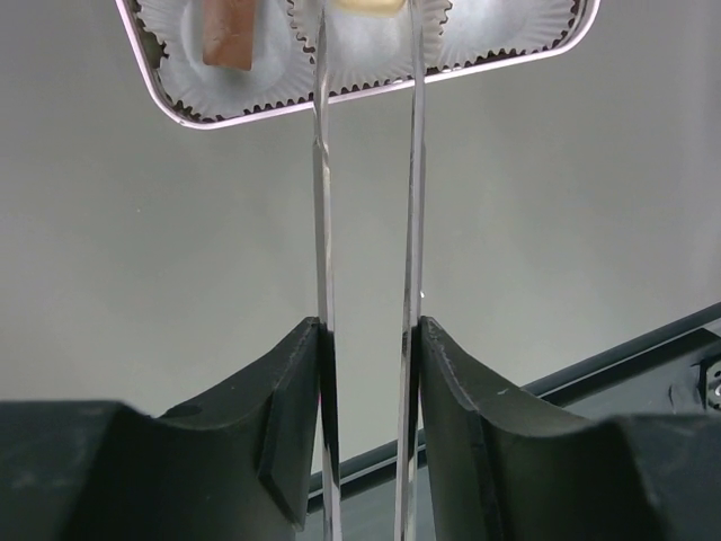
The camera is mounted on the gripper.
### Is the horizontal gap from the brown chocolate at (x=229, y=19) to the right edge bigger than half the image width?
yes

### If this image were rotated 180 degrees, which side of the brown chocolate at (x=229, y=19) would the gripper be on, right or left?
left

